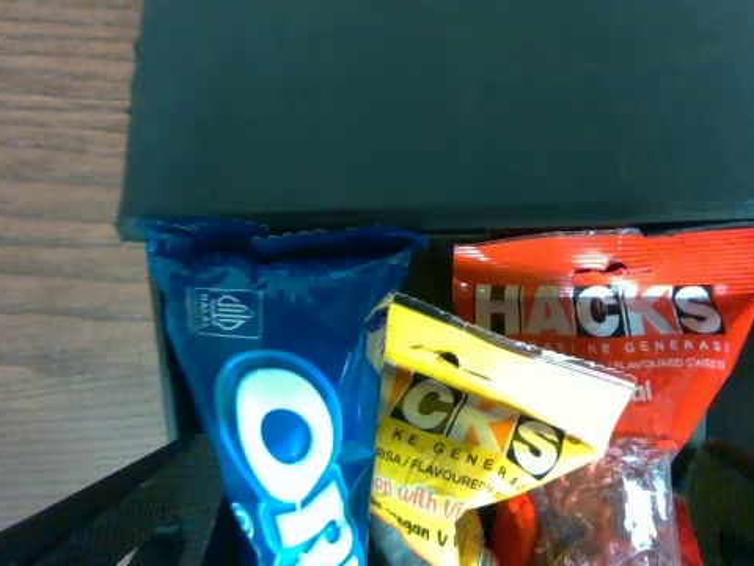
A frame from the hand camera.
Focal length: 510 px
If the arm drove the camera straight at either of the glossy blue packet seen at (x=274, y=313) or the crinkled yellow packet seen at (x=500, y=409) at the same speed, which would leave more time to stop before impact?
the crinkled yellow packet

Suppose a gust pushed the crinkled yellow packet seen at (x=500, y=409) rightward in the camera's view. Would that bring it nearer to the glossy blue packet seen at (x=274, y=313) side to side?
no

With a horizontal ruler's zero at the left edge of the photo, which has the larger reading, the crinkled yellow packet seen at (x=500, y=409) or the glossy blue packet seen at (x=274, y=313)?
the crinkled yellow packet

